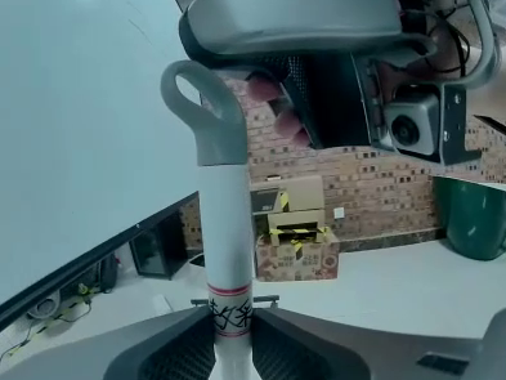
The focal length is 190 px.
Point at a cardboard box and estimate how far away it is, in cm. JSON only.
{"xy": [301, 193], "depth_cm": 132.4}
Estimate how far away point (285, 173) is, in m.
1.645
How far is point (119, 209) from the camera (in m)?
0.281
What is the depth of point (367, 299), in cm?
102.2
